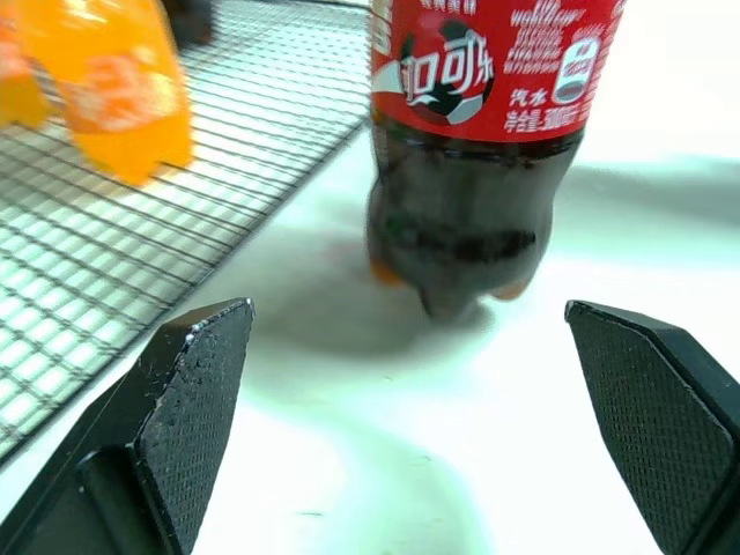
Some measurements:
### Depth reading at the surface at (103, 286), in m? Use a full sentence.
Along the camera's viewing axis, the surface at (103, 286) is 0.199 meters out.

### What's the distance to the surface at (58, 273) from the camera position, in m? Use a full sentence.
The surface at (58, 273) sits 0.207 meters from the camera.

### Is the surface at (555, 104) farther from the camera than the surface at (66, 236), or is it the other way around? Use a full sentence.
Seen from the camera, of the surface at (555, 104) and the surface at (66, 236) the further one is the surface at (66, 236).

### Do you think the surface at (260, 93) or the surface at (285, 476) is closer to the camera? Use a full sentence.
In the depth comparison of the surface at (260, 93) and the surface at (285, 476), the closer one is the surface at (285, 476).

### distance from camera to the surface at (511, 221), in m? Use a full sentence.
The estimated depth of the surface at (511, 221) from the camera is 0.127 meters.

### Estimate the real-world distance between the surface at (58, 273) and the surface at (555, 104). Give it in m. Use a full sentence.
Measured point to point, the surface at (58, 273) and the surface at (555, 104) are 0.215 meters apart.

